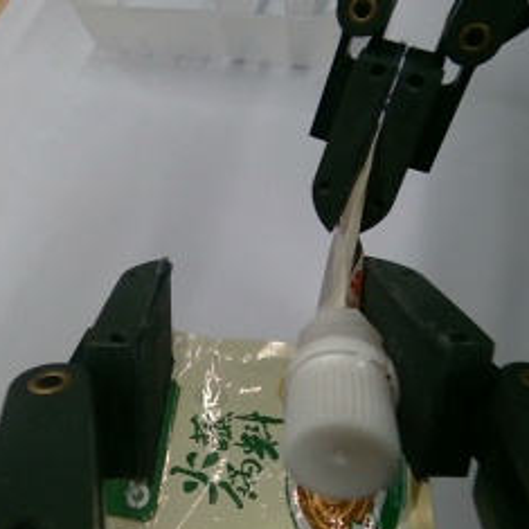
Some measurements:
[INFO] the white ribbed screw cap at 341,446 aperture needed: 17mm
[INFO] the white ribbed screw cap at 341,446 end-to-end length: 35mm
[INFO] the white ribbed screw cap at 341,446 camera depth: 85mm
